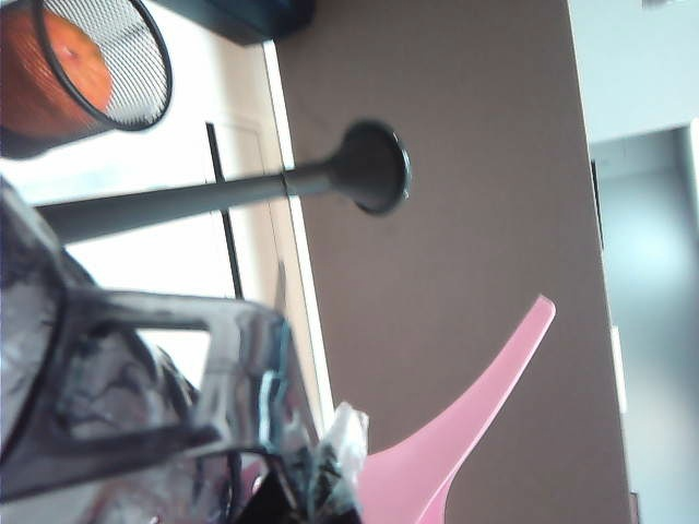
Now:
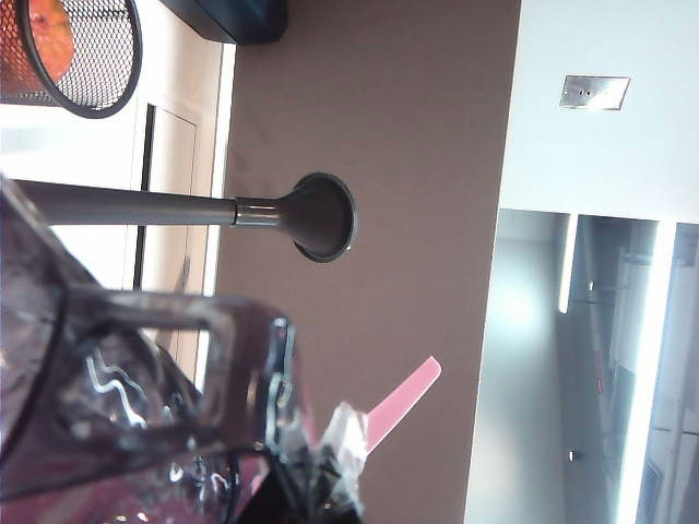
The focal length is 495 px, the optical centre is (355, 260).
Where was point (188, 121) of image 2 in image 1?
[248, 131]
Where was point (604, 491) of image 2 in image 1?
out of view
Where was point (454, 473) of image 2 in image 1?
[604, 422]
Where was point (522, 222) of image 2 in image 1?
[636, 152]
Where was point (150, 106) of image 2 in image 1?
[208, 125]
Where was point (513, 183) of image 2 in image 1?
[611, 109]
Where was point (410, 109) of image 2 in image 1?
[460, 48]
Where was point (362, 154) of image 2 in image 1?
[421, 111]
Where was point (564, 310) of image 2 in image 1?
out of view
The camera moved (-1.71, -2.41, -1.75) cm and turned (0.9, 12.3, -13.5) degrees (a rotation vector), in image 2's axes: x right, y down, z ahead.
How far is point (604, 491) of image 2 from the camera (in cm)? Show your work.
Same point in image 1: out of view, so can't triangulate
Depth by eye ~ 435.9 cm
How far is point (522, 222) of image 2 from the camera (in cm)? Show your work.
Same point in image 1: (636, 152)
Lens distortion: small
Corrected for the turn = (636, 152) rotated by (-0.9, -12.3, 13.5) degrees = (524, 220)
Disparity in x = 524 - 522 = 2 px, too small to triangulate
Depth by eye ~ 484.3 cm
